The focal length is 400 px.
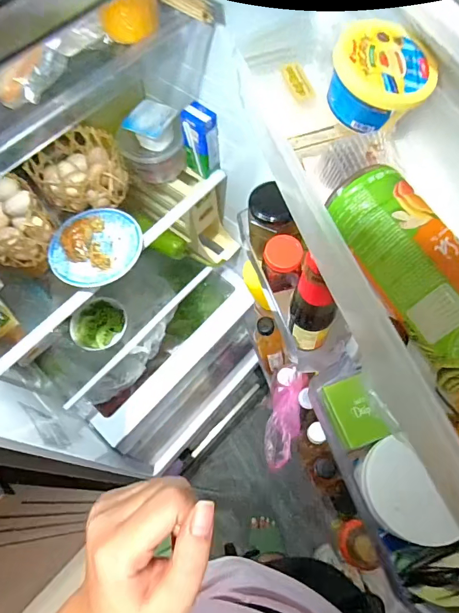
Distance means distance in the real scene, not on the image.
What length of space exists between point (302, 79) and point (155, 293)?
673mm

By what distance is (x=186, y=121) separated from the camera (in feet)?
2.09

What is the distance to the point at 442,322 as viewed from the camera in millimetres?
225

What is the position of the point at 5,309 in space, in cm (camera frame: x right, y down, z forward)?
(-32.7, 0.5, 58.4)

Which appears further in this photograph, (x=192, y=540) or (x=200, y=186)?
(x=200, y=186)

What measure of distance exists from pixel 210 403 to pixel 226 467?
9.72 inches

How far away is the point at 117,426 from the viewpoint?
89.4 cm

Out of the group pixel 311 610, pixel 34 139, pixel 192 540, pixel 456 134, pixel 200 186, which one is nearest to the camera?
pixel 192 540

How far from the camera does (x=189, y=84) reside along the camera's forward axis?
62.8 cm

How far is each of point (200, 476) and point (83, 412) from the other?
520 millimetres

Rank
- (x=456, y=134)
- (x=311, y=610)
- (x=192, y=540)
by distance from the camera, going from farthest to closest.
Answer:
(x=311, y=610)
(x=456, y=134)
(x=192, y=540)

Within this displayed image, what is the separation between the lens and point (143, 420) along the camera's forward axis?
910 millimetres

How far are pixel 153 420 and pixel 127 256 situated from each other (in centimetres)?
45.9

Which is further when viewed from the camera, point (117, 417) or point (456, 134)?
point (117, 417)

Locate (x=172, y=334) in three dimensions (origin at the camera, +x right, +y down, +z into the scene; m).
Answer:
(-0.157, 0.077, 1.099)

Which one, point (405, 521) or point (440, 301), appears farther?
point (405, 521)

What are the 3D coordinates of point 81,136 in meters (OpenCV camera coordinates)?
(-0.268, -0.307, 0.726)

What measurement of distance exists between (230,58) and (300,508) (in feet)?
3.78

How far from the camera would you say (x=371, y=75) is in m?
0.28

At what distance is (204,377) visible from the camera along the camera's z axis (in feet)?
3.38

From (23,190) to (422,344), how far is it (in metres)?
0.65

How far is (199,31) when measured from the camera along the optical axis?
0.53 m

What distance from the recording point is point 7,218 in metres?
0.66
